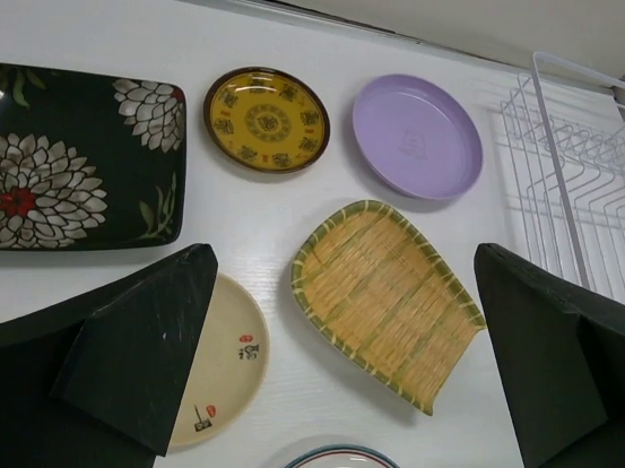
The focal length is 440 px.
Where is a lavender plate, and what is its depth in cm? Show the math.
Location: (418, 139)
Endpoints: (366, 86), (468, 189)
Span in pixels = √((468 - 366)² + (189 - 86)²) = 145 px
Actual span ≈ 19.5 cm
Distance from the camera = focal length · actual span / span in pixels = 440 · 19.5 / 145 = 59.2 cm
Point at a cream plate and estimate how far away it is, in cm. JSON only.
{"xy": [233, 352], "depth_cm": 40.8}
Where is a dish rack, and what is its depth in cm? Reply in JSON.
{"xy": [601, 197], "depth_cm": 72.0}
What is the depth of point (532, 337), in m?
0.104
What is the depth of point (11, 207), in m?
0.381
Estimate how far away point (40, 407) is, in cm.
7.0
